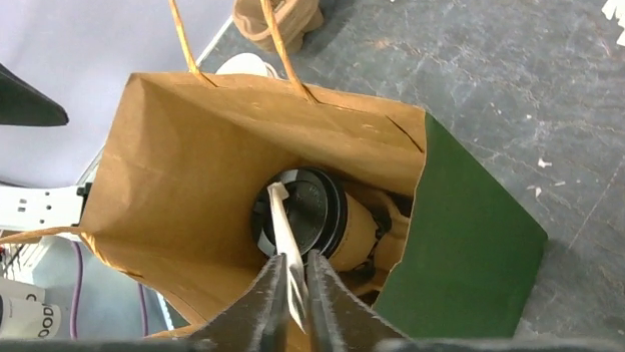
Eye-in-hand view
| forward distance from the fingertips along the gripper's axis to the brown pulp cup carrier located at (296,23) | 16.8 in. |
